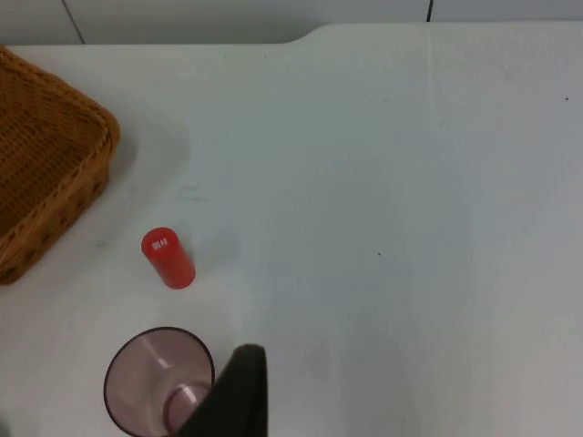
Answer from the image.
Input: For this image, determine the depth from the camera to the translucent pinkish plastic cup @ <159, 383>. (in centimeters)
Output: Around 42.0 centimeters
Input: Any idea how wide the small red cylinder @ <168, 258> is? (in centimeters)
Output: Around 2.8 centimeters
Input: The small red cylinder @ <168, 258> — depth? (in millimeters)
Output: Around 436 millimeters
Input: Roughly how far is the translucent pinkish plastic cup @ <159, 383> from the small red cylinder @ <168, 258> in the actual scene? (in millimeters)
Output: Around 95 millimeters
